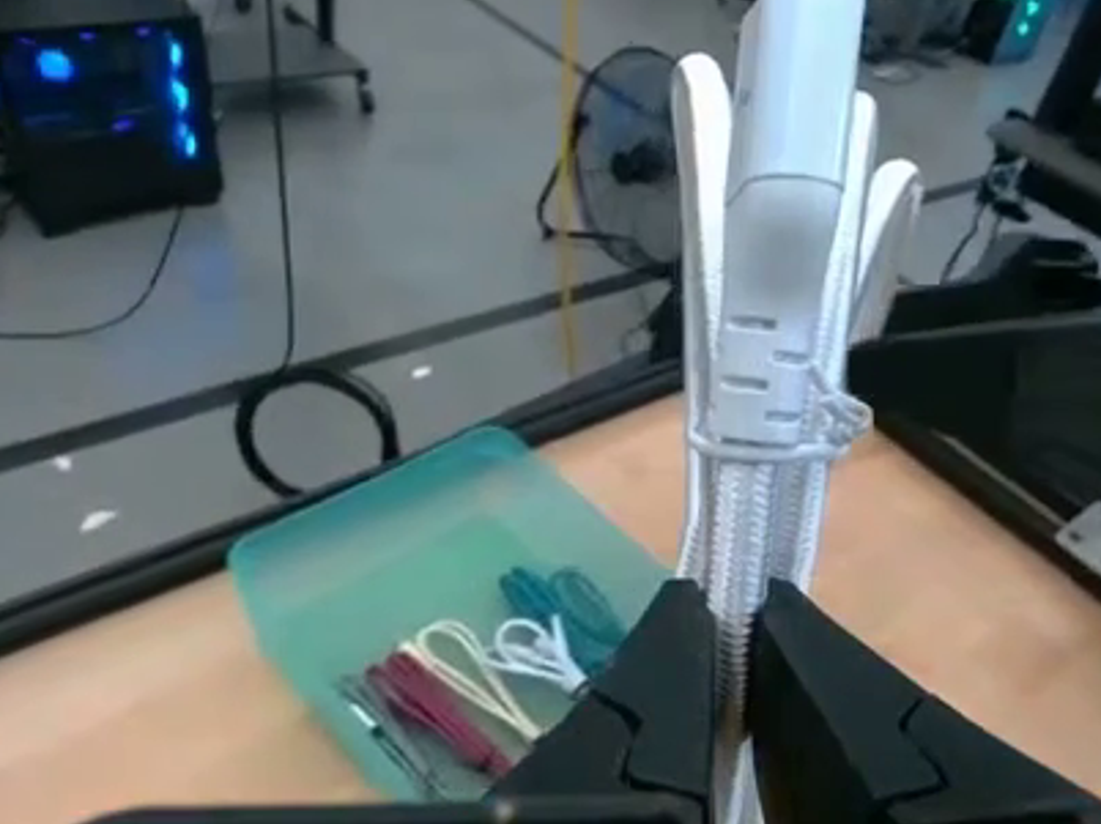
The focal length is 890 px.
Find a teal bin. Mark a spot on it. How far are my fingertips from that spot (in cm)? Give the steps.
Where the fingertips would meet: at (722, 612), depth ≈ 11.0 cm
Teal bin: at (387, 559), depth ≈ 55.0 cm
Ahead = object depth − fingertip depth = 55.0 − 11.0 = 44.0 cm
Right of the fingertips ≈ -16.7 cm
Down from the fingertips ≈ 4.4 cm
Straight-line distance = √(ahead² + right² + down²) = √(44.0² + (-16.7)² + 4.4²) = 47.3 cm
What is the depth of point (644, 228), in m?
2.50
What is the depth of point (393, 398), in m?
1.99
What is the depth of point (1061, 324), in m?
0.18
